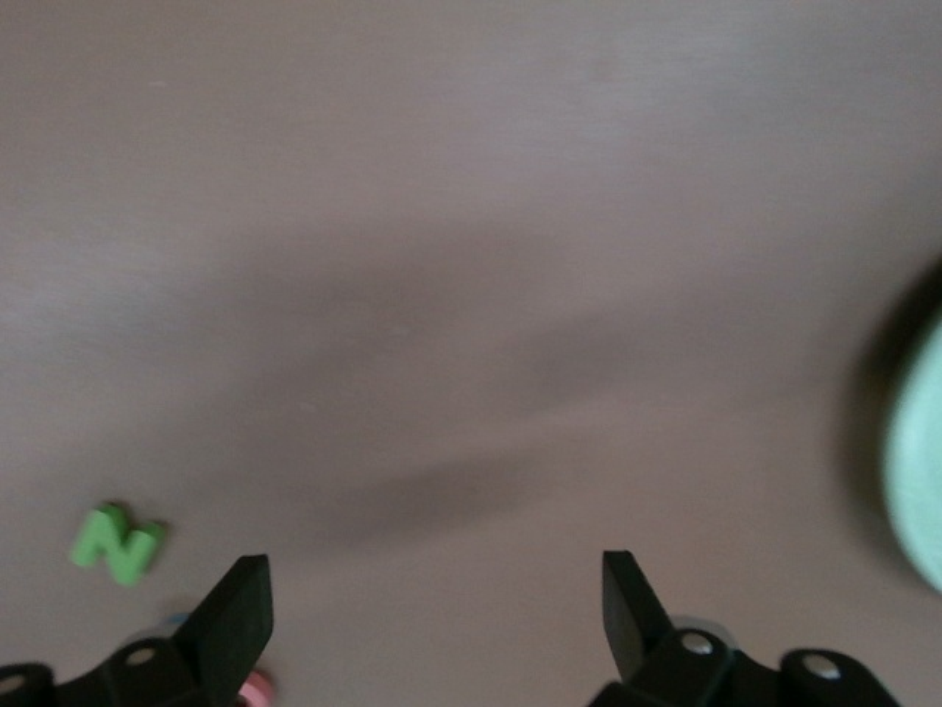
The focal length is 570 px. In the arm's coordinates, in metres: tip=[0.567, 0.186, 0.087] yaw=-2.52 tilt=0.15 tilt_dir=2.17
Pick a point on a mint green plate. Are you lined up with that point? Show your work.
Mint green plate: pixel (914, 430)
Spot straight below the gripper: (448, 439)
Error right in the image ≈ 0.198 m
Error up in the image ≈ 0.006 m
Image right, in the arm's axes = (cos(yaw), sin(yaw)) = (cos(-2.52), sin(-2.52)) = (-0.813, -0.582)
Image up, in the arm's axes = (-sin(yaw), cos(yaw)) = (0.582, -0.813)
Move = error right · image right + error up · image up = 0.198 · (-0.813, -0.582) + 0.006 · (0.582, -0.813) = (-0.157, -0.120) m
New position = tip + move = (0.567, 0.186) + (-0.157, -0.120) = (0.410, 0.066) m
Length of the move = √((-0.157)² + (-0.120)²) = 0.198 m
Lined up (within 0.02 m)? 0.198 ≥ 0.02, so no
